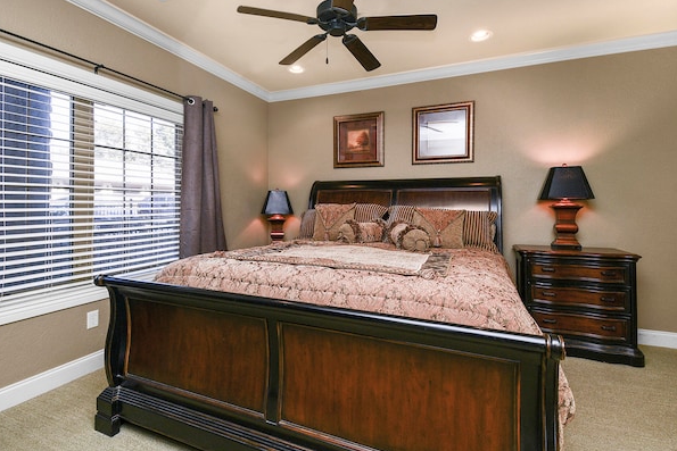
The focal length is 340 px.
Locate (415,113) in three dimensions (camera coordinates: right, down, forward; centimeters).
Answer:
(88, -129, 393)

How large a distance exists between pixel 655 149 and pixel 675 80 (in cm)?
61

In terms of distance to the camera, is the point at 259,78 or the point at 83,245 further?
the point at 259,78

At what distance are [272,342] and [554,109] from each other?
3504 millimetres

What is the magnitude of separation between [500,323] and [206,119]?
3.24m

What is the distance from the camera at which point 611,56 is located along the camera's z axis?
3.23 meters

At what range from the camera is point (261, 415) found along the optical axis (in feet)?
5.11

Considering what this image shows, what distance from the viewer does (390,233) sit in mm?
3139

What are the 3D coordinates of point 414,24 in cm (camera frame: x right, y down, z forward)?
(47, -125, 213)

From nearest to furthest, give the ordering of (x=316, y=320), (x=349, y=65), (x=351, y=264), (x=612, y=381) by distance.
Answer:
(x=316, y=320) < (x=351, y=264) < (x=612, y=381) < (x=349, y=65)

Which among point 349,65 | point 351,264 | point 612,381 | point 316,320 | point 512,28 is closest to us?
point 316,320

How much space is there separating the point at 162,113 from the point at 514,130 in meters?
3.46

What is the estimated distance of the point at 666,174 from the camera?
310 centimetres

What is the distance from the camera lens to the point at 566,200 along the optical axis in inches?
128

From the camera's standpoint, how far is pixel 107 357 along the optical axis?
1.89 meters

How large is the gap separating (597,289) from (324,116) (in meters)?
3.38

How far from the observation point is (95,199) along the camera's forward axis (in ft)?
8.42

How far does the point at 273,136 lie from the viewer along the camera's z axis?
4.67 metres

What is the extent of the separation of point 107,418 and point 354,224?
2280mm

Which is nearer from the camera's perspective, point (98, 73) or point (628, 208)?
point (98, 73)

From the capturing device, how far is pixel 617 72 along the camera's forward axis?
3.22m

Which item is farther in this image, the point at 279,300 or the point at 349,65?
the point at 349,65

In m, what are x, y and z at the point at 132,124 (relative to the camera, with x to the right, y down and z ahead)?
(-1.74, -0.85, 2.86)
